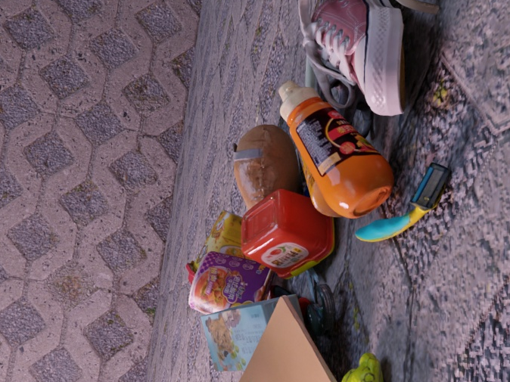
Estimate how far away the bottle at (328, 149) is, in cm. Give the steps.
Edge pixels: (308, 86), (357, 218)
Real size across the view ≈ 13.1 cm
Size in the image = √((357 - 308)² + (218 - 86)²) = 141 px
Focal length ≈ 690 px
Distance = focal length · real size / size in the image = 690 · 13.1 / 141 = 64.1 cm
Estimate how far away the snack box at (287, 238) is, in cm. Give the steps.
Edge pixels: (241, 235), (334, 235)
Real size across the view ≈ 10.5 cm
Size in the image = 334 - 241 = 93 px
Distance = focal length · real size / size in the image = 690 · 10.5 / 93 = 77.9 cm
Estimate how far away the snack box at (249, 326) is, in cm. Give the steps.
Edge pixels: (206, 342), (301, 317)
Real size across the view ≈ 11.7 cm
Size in the image = √((301 - 206)² + (342 - 317)²) = 98 px
Distance = focal length · real size / size in the image = 690 · 11.7 / 98 = 82.4 cm
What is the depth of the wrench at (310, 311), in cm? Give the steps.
Edge pixels: (270, 296), (333, 296)
Real size across the view ≈ 7.5 cm
Size in the image = 333 - 270 = 63 px
Distance = focal length · real size / size in the image = 690 · 7.5 / 63 = 82.1 cm
